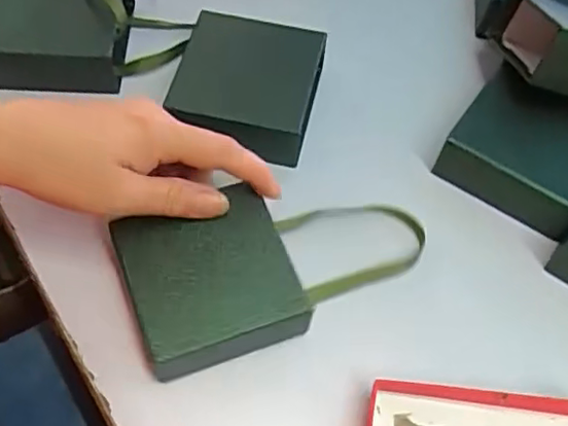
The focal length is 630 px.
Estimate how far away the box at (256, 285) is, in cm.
36.9
